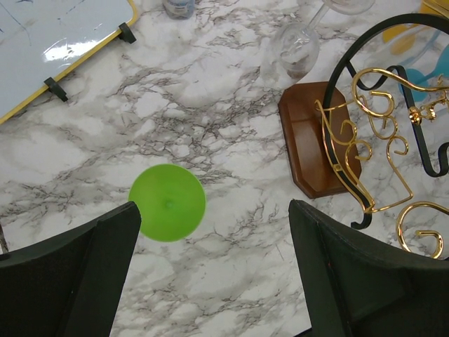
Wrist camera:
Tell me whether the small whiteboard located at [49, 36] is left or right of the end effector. Left.
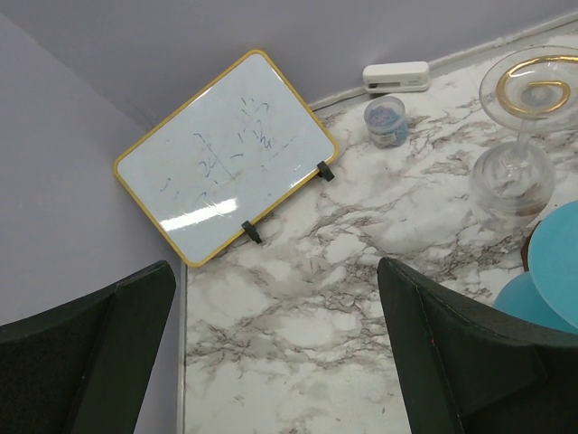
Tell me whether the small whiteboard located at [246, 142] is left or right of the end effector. Left.
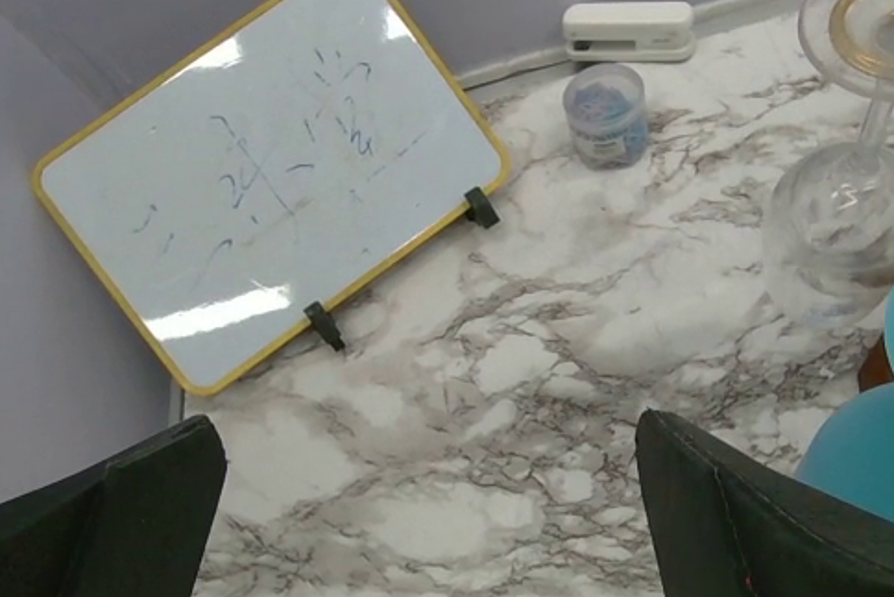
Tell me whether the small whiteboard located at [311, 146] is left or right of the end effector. Left.
